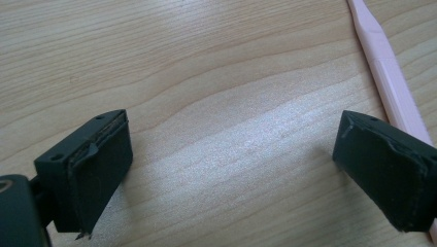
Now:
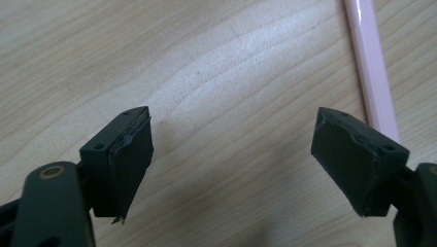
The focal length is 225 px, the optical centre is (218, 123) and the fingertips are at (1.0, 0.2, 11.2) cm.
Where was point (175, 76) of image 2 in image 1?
[180, 85]
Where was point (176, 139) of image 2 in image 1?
[169, 146]
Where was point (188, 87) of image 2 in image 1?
[191, 97]
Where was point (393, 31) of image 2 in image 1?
[416, 73]
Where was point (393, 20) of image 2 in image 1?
[414, 64]
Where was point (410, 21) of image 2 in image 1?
[434, 66]
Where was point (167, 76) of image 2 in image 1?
[171, 84]
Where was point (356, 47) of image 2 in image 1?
[377, 82]
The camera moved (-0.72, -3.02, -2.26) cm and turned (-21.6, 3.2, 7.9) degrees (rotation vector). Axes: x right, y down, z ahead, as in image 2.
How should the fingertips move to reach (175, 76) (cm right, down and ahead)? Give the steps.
Same point in image 1: (180, 85)
Lens distortion: small
With the camera's turn undone = (180, 85) rotated by (21.6, -3.2, -7.9) degrees = (148, -6)
Parallax in y = -6 - 76 = -82 px
Pixels from centre = -6 - 123 = -129 px
Depth = (focal length * move down - pixels from centre * move ahead) / parallax = (225 * (-3.02) - (-129) * (-2.26)) / (-82) = (-679.5 - 291.54) / (-82) = -971.04 / (-82) = 11.8 cm
Right of the camera = (x - centre x) * depth / focal length = (175 - 218) * 11.8 / 225 = -2.3 cm
Down from the camera = (y - centre y) * depth / focal length = (76 - 123) * 11.8 / 225 = -2.5 cm
Offset = (right, down, depth) - fingertips = (-2.3, -2.5, 11.8) - (1.0, 0.2, 11.2) = (-3.3, -2.7, 0.6) cm
Between the fingers? no
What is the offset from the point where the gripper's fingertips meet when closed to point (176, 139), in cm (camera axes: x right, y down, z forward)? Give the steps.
Same point in image 1: (169, 146)
Lens distortion: small
With the camera's turn undone = (169, 146) rotated by (21.6, -3.2, -7.9) degrees = (152, 67)
Parallax in y = 67 - 139 = -72 px
Pixels from centre = 67 - 123 = -56 px
Depth = (focal length * move down - pixels from centre * move ahead) / parallax = (225 * (-3.02) - (-56) * (-2.26)) / (-72) = (-679.5 - 126.56) / (-72) = -806.06 / (-72) = 11.2 cm
Right of the camera = (x - centre x) * depth / focal length = (176 - 218) * 11.2 / 225 = -2.1 cm
Down from the camera = (y - centre y) * depth / focal length = (139 - 123) * 11.2 / 225 = 0.8 cm
Offset = (right, down, depth) - fingertips = (-2.1, 0.8, 11.2) - (1.0, 0.2, 11.2) = (-3.1, 0.6, 0.0) cm
Between the fingers? maybe
